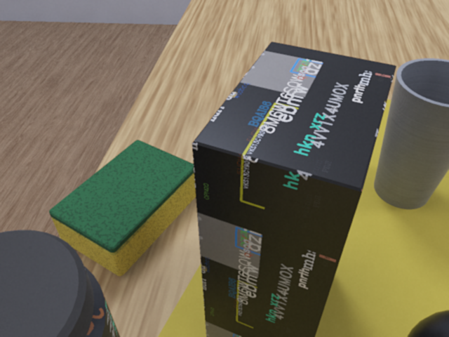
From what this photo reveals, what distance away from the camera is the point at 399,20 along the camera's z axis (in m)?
0.63

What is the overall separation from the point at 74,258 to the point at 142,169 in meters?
0.20

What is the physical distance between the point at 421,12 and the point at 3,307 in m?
0.71

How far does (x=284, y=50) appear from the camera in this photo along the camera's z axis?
20.1 centimetres

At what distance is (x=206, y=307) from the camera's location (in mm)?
231

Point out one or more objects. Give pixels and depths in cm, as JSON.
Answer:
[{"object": "sponge", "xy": [125, 206], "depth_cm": 30.6}, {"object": "box", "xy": [283, 187], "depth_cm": 14.6}]

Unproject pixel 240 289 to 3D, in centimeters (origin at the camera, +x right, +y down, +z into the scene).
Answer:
(0.8, 6.0, 20.4)

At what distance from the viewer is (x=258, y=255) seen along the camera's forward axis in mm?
178

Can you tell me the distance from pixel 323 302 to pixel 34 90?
206.0 cm

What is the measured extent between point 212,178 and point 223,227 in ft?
0.09

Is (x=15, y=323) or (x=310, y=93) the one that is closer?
(x=15, y=323)

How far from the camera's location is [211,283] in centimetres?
21.2

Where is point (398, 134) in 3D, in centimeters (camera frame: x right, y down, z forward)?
(13.0, -2.5, 30.7)

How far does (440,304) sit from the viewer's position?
0.939 ft

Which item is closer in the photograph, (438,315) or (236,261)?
(236,261)

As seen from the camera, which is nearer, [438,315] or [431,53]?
[438,315]

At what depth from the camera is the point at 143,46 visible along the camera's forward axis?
7.498 ft

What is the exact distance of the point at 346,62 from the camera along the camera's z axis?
19.2cm
